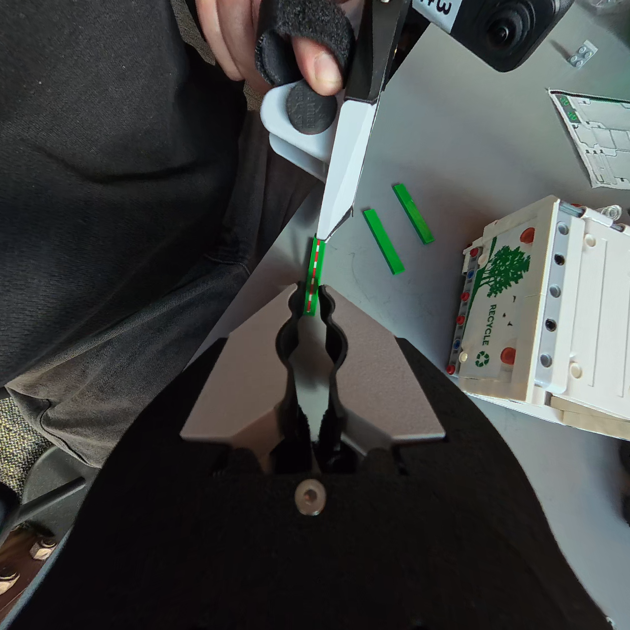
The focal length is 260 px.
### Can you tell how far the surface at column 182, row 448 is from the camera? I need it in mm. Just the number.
62

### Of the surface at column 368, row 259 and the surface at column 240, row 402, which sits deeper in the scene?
surface at column 368, row 259

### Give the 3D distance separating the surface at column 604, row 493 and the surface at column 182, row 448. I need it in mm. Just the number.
251

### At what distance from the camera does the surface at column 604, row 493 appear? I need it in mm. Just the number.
166

